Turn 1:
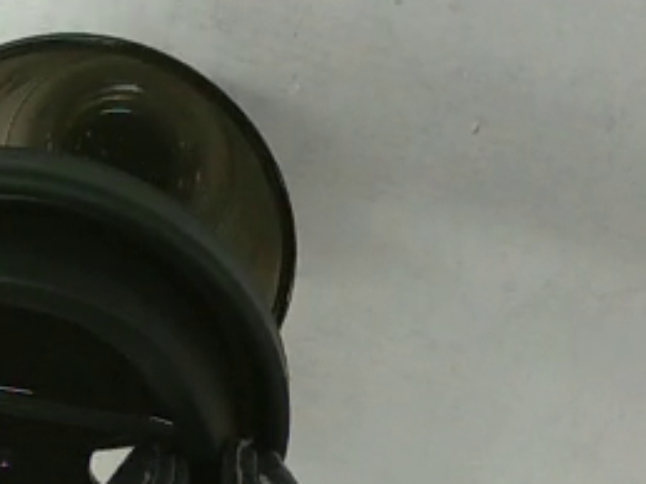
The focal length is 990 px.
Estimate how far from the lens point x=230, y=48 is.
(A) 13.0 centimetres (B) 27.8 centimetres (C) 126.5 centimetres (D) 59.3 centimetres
B
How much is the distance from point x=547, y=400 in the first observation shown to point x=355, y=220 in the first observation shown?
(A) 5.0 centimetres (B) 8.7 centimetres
B
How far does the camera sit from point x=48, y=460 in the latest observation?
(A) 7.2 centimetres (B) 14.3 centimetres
B
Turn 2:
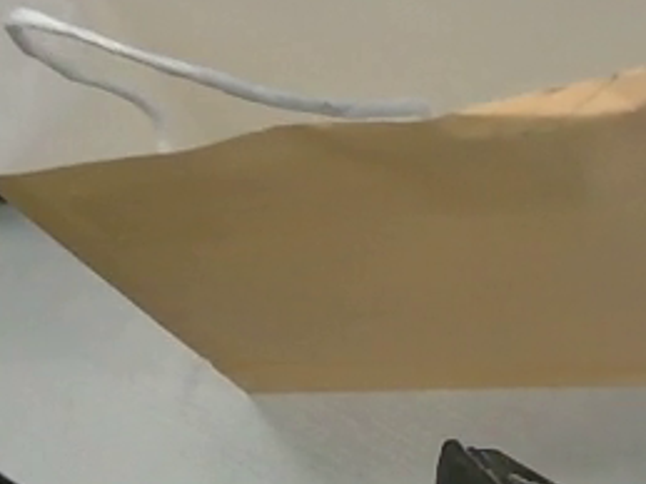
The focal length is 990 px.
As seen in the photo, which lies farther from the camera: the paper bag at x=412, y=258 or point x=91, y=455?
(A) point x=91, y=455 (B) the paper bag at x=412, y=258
A
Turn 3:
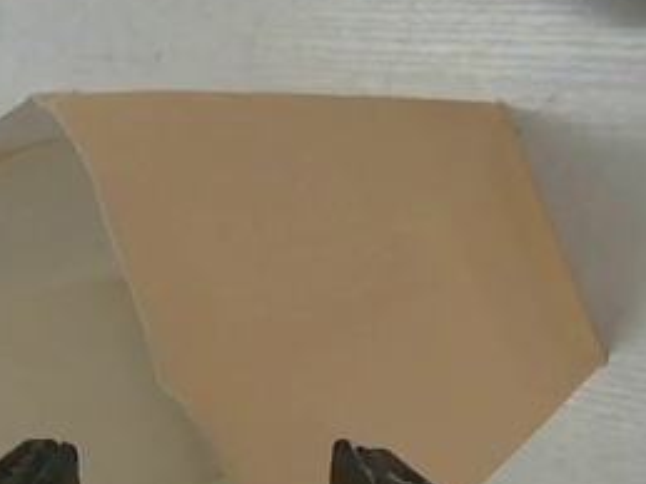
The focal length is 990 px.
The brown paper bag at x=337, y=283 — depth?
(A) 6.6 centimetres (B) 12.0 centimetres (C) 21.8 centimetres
C
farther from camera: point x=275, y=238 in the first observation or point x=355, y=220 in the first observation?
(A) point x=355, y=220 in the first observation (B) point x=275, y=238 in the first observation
A
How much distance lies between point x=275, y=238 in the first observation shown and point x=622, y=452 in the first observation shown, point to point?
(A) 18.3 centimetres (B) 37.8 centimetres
A
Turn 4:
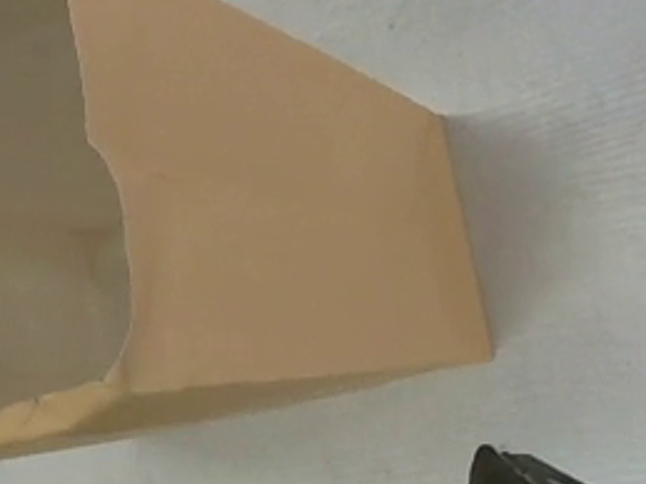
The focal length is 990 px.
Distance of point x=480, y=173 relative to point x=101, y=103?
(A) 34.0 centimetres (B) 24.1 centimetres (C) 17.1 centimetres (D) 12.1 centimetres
B
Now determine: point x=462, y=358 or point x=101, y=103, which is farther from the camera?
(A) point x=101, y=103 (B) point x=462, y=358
B
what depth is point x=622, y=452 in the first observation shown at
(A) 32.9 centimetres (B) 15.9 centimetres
A
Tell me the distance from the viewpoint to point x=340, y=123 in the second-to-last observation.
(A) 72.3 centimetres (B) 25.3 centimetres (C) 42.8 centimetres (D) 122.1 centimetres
B
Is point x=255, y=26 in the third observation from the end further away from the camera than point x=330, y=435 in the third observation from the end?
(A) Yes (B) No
B
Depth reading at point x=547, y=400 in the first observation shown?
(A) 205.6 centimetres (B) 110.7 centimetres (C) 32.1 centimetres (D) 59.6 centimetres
C
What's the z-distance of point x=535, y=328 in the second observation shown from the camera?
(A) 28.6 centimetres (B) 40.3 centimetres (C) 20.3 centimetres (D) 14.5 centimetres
B
